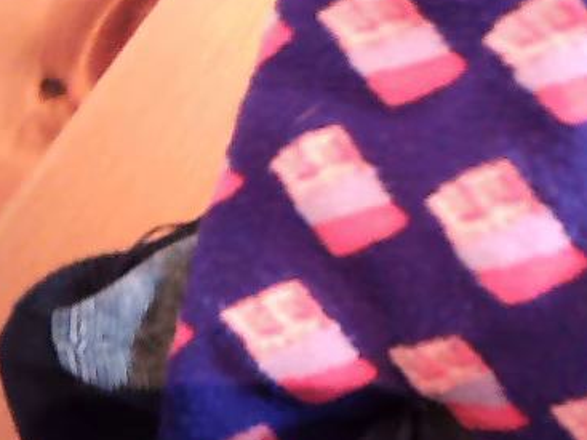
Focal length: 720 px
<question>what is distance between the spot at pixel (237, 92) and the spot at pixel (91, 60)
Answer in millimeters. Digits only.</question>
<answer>33</answer>
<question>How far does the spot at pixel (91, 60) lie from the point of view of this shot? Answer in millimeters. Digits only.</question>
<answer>164</answer>
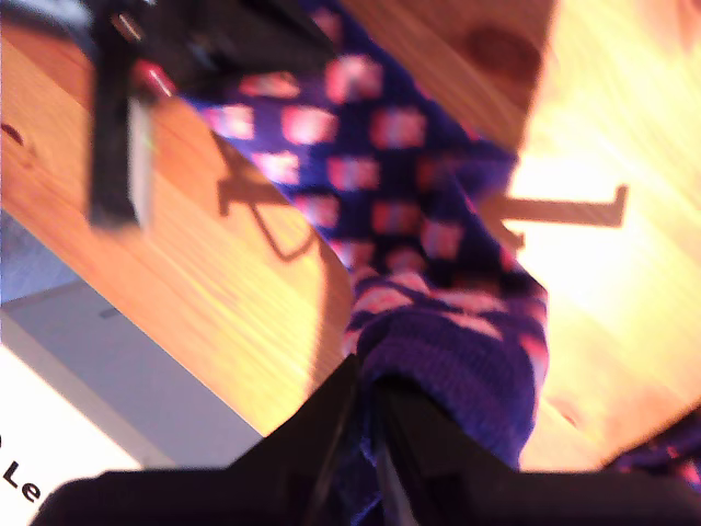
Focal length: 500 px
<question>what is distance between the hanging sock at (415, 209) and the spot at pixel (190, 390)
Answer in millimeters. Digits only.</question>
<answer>181</answer>
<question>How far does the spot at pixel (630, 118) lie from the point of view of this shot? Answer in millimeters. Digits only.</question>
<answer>212</answer>
